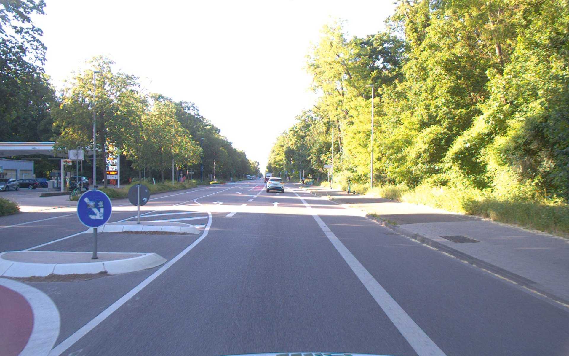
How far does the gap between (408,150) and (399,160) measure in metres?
1.26

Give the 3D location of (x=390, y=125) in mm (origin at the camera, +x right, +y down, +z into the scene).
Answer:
(7582, -3526, 35873)

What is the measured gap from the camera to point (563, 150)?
12.8 m

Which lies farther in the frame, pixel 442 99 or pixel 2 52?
pixel 442 99

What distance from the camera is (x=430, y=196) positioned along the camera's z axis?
21.8 meters

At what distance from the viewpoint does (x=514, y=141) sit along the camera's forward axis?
58.3 feet

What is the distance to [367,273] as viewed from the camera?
784 centimetres

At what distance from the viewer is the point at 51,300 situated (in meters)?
5.88

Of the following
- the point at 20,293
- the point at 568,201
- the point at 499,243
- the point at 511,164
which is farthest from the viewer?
the point at 511,164

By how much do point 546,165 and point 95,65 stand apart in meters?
32.5

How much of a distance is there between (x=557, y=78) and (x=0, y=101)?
708 inches

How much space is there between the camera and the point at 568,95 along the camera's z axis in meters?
11.6

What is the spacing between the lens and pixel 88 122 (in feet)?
107

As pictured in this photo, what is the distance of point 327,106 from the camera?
237ft

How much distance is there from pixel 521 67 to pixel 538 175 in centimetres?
1120

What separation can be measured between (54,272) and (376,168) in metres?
35.8

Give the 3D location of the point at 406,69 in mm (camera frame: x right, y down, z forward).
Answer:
(8539, -7305, 34762)

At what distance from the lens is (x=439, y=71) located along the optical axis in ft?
95.6

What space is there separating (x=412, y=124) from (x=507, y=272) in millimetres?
23061

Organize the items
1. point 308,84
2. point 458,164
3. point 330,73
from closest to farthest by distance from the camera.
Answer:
point 458,164 < point 330,73 < point 308,84

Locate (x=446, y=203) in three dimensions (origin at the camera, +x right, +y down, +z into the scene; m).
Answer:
(6.69, 1.14, 20.32)

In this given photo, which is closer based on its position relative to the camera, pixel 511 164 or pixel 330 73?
pixel 511 164
